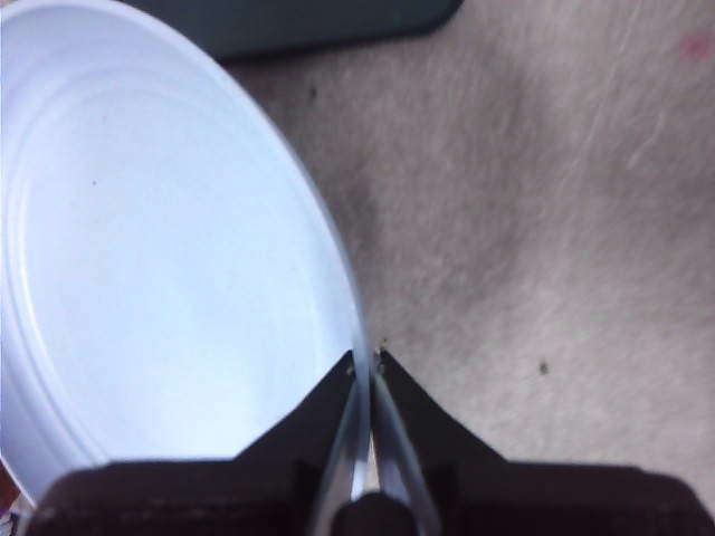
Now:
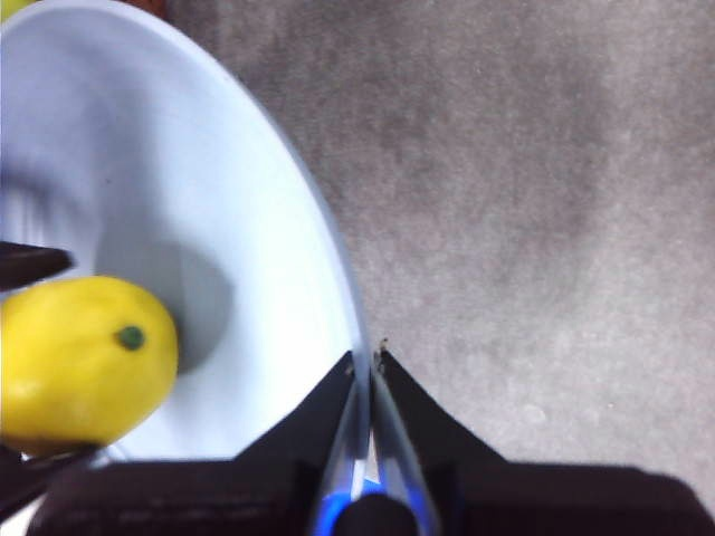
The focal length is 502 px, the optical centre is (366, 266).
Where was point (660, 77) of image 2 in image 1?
[461, 218]
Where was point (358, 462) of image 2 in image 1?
moved
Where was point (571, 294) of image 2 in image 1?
hidden
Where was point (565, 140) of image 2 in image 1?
[397, 263]
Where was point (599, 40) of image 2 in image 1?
[416, 188]
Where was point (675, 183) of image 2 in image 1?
[478, 300]
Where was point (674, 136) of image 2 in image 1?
[474, 263]
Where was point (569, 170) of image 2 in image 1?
[402, 287]
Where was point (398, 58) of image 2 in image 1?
hidden
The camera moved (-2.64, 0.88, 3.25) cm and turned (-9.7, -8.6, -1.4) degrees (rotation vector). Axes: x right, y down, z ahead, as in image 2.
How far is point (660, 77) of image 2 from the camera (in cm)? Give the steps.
In image 1: (461, 218)
Lens distortion: small
Without the rotation = (461, 218) rotated by (9.7, 8.6, 1.4) degrees = (549, 129)
Disparity in x = 549 − 660 = -111 px
Pixels from centre = 549 − 366 = 183 px
Depth = (focal length × move right − pixels from centre × move ahead) / disparity = (502 × (-2.64) − 183 × 3.25) / (-111) = (-1325.28 − 594.75) / (-111) = -1920.03 / (-111) = 17.3 cm
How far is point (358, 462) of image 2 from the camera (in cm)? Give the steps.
In image 1: it moved, so can't triangulate
Depth by eye ≈ 11.6 cm
